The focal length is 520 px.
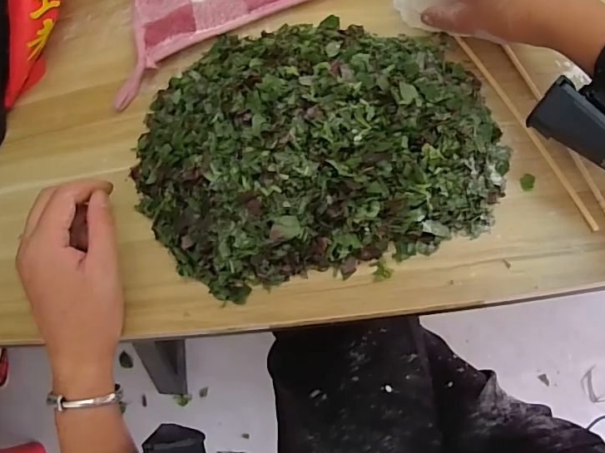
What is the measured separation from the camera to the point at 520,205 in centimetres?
32.7

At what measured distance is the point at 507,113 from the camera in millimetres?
350

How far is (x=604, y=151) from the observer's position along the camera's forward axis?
0.275 metres

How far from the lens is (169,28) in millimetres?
417

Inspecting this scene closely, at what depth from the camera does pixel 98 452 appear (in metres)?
0.283

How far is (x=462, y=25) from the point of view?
33.9 cm

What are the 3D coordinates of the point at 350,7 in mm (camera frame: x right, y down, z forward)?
(35, -185, 404)

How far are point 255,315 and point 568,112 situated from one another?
23.6 cm

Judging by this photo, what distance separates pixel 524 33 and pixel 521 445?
36.3cm

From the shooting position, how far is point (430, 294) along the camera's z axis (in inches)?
12.48

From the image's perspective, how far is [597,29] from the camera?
0.261 metres

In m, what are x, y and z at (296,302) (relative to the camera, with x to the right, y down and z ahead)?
(-0.004, 0.048, 0.328)

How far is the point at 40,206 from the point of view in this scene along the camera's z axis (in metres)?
0.308

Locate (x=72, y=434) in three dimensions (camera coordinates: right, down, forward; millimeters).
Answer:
(-152, 128, 284)
